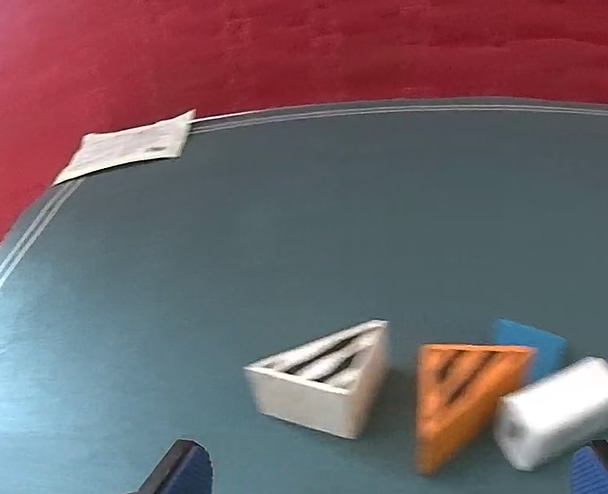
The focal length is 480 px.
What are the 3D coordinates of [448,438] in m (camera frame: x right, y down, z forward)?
(0.050, 0.068, 0.156)

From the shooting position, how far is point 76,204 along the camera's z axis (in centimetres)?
41.2

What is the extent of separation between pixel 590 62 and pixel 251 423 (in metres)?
0.548

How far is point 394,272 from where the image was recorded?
26.4 centimetres

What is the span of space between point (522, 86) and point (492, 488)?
49.1 cm

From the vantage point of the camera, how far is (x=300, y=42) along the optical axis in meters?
0.514

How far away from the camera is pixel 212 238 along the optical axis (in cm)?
32.2

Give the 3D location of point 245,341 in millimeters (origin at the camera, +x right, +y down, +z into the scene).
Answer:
(-30, 46, 236)

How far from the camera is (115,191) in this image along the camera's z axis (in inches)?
16.44

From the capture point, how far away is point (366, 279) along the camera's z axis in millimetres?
263

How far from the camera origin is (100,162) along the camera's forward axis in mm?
474

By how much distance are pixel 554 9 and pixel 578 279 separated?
390 millimetres

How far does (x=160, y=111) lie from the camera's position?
0.564 metres

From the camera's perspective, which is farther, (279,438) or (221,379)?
(221,379)

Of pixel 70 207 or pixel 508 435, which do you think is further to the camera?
pixel 70 207

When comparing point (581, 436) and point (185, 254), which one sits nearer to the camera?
point (581, 436)

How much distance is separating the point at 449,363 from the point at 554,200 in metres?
0.207
